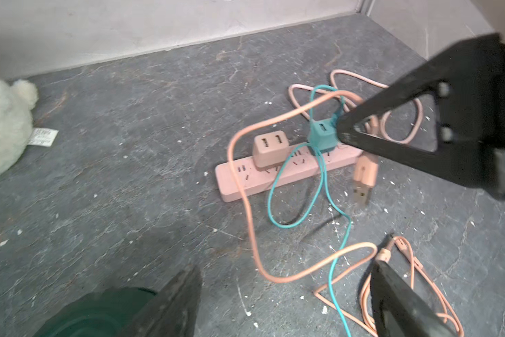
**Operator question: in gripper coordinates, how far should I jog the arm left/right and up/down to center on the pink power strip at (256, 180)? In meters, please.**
Left by 0.037 m, down by 0.085 m

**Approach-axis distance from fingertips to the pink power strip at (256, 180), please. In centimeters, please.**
About 19.1 cm

